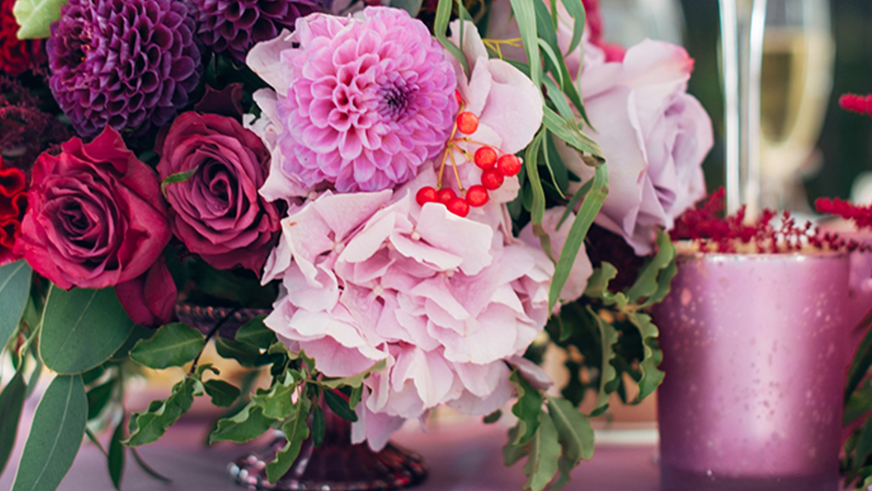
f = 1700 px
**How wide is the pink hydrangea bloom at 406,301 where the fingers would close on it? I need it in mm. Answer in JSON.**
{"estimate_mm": 113}

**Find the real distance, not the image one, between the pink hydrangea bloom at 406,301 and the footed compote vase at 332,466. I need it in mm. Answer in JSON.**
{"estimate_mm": 145}

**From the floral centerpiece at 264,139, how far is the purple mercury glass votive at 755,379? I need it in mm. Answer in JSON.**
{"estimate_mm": 241}

